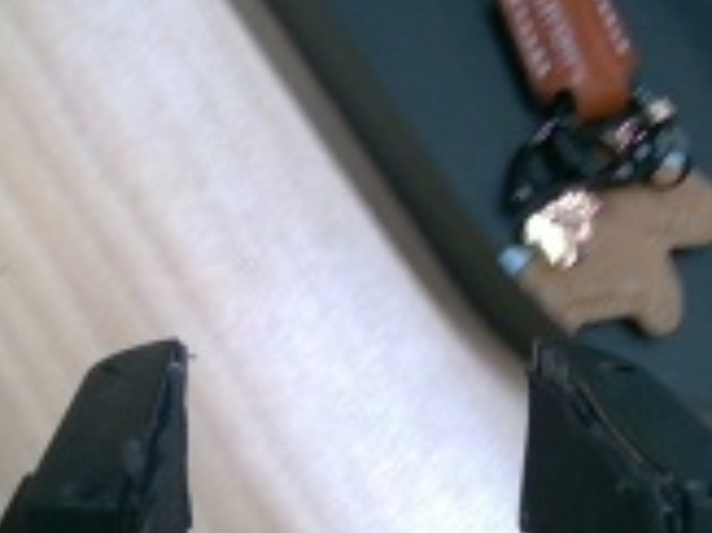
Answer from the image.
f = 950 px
Q: Estimate how far from the lens the keychain at (587, 168) is. [m]
A: 0.227m
Q: Depth estimate for the spot at pixel (583, 19), please. [m]
A: 0.232m
Q: Let me know the depth of the spot at pixel (683, 299). [m]
A: 0.226m
Q: What depth does the camera see the spot at pixel (578, 321) at, in m?
A: 0.219m
